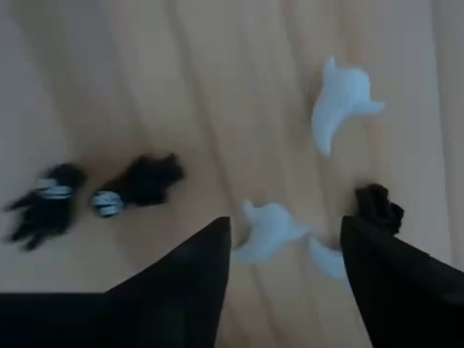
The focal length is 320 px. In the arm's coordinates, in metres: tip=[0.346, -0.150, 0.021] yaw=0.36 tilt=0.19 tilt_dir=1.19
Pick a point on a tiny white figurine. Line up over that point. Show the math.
Tiny white figurine: pixel (344, 101)
Where the gripper would land: (272, 208)
Error right in the picture ~ 0.025 m
Error up in the picture ~ 0.043 m
Picture right, in the arm's axes = (cos(yaw), sin(yaw)) = (cos(0.36), sin(0.36)) = (0.936, 0.352)
Picture up, in the arm's axes = (-sin(yaw), cos(yaw)) = (-0.352, 0.936)
Move = error right * picture right + error up * picture up = 0.025 * (0.936, 0.352) + 0.043 * (-0.352, 0.936) = (0.008, 0.049) m
New position = tip + move = (0.346, -0.150) + (0.008, 0.049) = (0.354, -0.101) m
Length of the move = sqrt(0.008**2 + 0.049**2) = 0.050 m
Lined up already (within 0.02 m)? 0.050 >= 0.02, so no
